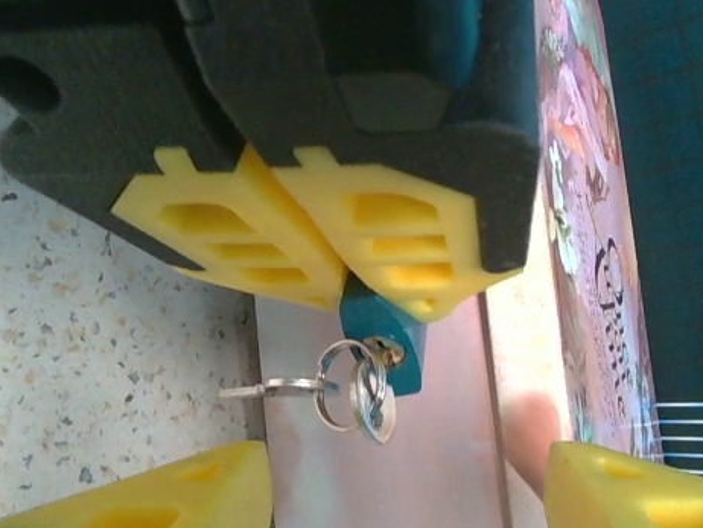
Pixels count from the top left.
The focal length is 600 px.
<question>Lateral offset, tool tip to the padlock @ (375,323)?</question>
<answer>To line the gripper up with the padlock @ (375,323), it needs to move 6 mm left.</answer>
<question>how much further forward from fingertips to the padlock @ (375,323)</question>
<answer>The axial distance from the jaws to the padlock @ (375,323) is 17 mm.</answer>
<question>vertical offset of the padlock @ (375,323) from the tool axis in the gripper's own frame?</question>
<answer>In the wrist camera image, the vertical offset of the padlock @ (375,323) from the gripper's pointing line is 16 mm up.</answer>
